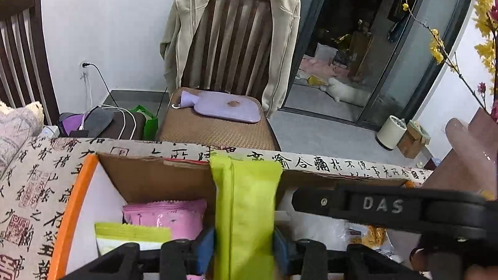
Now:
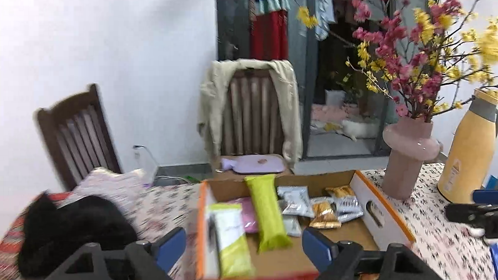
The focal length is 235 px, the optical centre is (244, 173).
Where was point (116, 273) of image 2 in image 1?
on the gripper
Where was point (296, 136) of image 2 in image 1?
[283, 82]
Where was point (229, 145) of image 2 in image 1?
[195, 76]
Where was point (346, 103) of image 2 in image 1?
[336, 62]
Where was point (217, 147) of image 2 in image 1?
[179, 75]
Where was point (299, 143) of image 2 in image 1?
[283, 90]
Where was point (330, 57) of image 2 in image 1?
[333, 11]
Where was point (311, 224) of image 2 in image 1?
out of view
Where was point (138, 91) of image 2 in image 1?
[103, 0]
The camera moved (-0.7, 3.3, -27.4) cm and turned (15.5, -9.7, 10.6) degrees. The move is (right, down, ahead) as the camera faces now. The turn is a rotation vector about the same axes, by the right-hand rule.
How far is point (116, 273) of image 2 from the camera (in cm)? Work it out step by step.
Same point in image 1: it moves with the camera, so can't triangulate
Depth by eye ~ 7.9 cm
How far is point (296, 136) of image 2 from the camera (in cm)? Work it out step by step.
Same point in image 1: (283, 82)
Lens distortion: too large to triangulate
Depth by eye ~ 127.3 cm
